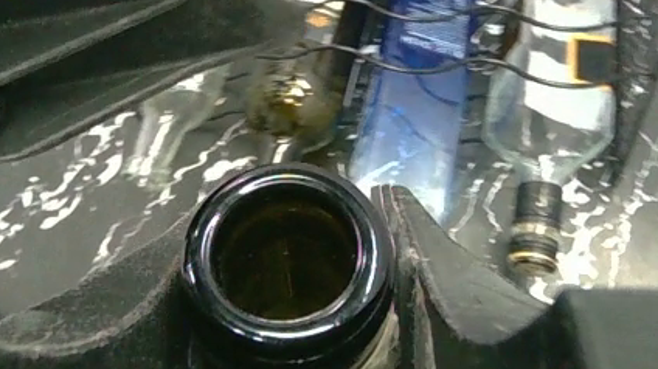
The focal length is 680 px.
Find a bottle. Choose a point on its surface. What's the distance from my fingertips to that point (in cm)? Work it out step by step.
Where the fingertips would meet: at (310, 200), depth ≈ 14.9 cm
Bottle: at (548, 124), depth ≈ 41.7 cm
Ahead = object depth - fingertip depth = 41.7 - 14.9 = 26.8 cm
Right of the fingertips ≈ 13.4 cm
Down from the fingertips ≈ -1.5 cm
Total distance = sqrt(ahead^2 + right^2 + down^2) = sqrt(26.8^2 + 13.4^2 + (-1.5)^2) = 30.0 cm
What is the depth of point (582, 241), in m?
0.450
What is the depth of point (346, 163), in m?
0.474
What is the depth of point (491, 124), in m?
0.455
